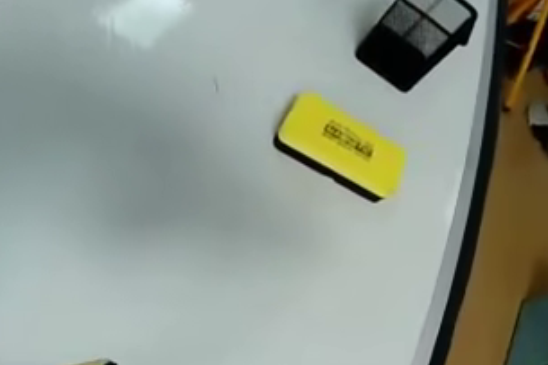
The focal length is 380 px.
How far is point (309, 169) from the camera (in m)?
0.319
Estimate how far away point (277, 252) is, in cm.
28.8
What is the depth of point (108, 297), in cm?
22.9
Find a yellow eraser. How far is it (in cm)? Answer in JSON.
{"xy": [331, 142], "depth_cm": 30.5}
